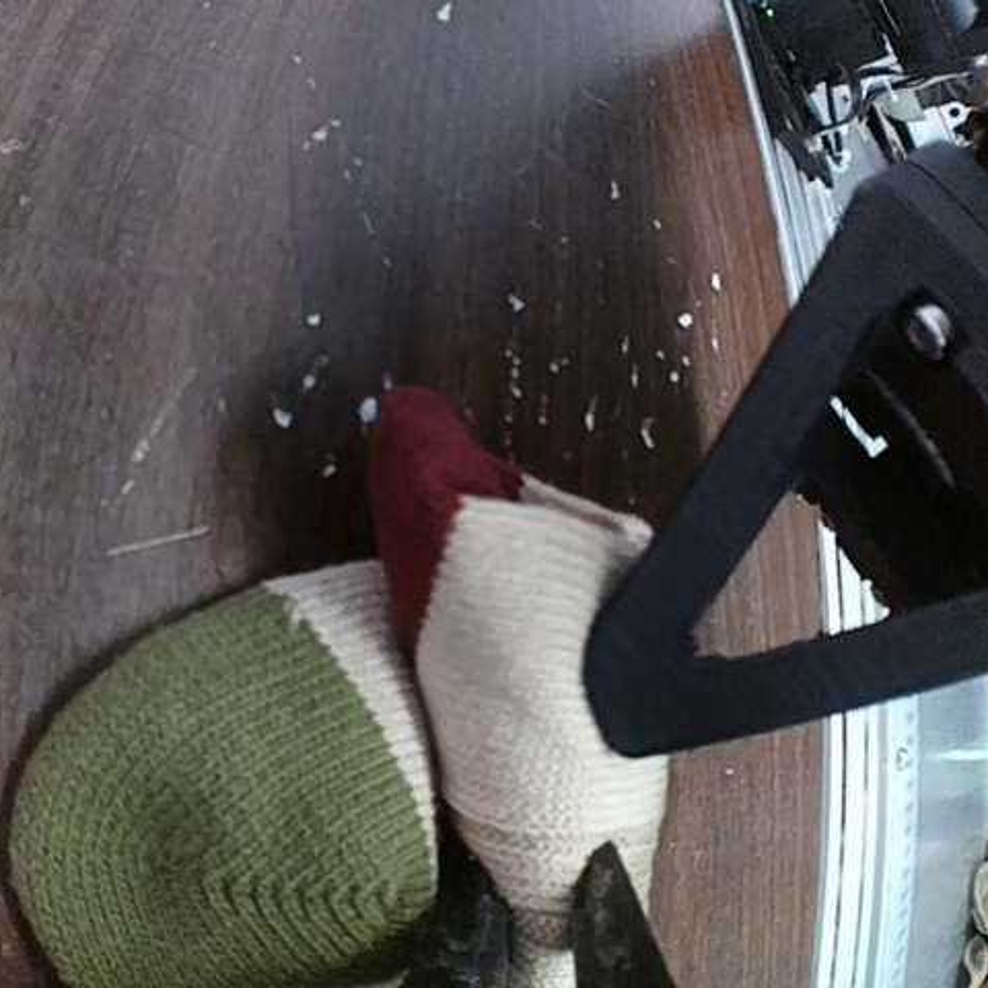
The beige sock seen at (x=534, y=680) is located 1.5 inches from the end effector's fingertips.
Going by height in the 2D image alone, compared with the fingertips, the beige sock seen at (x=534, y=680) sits higher.
